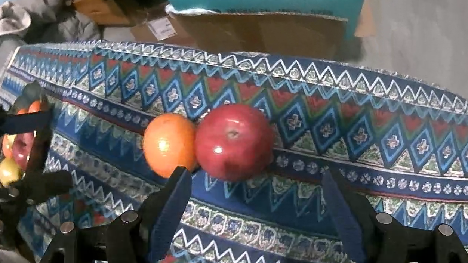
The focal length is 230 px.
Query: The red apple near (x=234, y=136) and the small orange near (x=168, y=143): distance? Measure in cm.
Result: about 6.1 centimetres
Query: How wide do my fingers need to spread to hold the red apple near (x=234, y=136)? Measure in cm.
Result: about 6.6 centimetres
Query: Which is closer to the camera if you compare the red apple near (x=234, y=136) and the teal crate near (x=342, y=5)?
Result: the red apple
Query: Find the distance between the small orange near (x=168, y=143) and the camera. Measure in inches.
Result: about 7.5 inches
